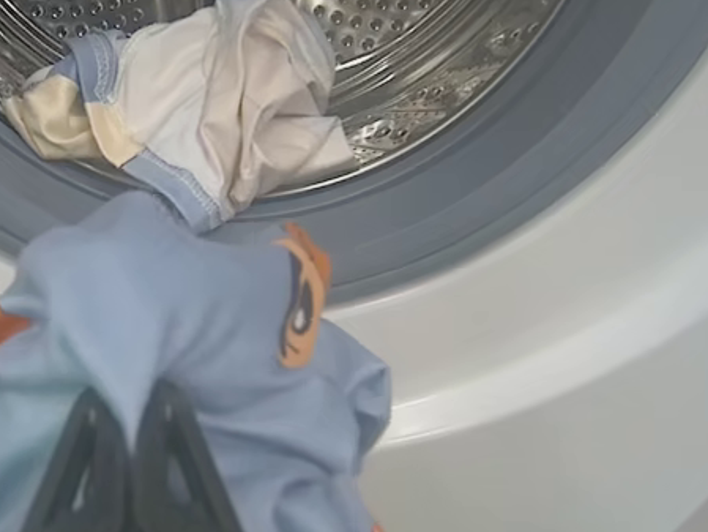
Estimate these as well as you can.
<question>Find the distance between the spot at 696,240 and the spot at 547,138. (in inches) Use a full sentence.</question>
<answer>distance from the spot at 696,240 to the spot at 547,138 is roughly 3.2 in</answer>
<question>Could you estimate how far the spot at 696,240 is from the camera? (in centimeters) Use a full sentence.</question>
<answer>The distance between the lens and the spot at 696,240 is 35.1 cm.</answer>
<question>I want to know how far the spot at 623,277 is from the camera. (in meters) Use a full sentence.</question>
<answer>From where the picture was taken, the spot at 623,277 is about 0.358 m away.</answer>
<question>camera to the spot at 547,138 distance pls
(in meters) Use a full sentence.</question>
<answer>Along the camera's viewing axis, the spot at 547,138 is 0.318 m out.</answer>
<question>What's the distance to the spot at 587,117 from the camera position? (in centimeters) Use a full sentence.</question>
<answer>Looking through the camera, the spot at 587,117 is about 31.2 cm away.</answer>
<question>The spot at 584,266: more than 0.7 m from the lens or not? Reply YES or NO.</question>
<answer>NO</answer>
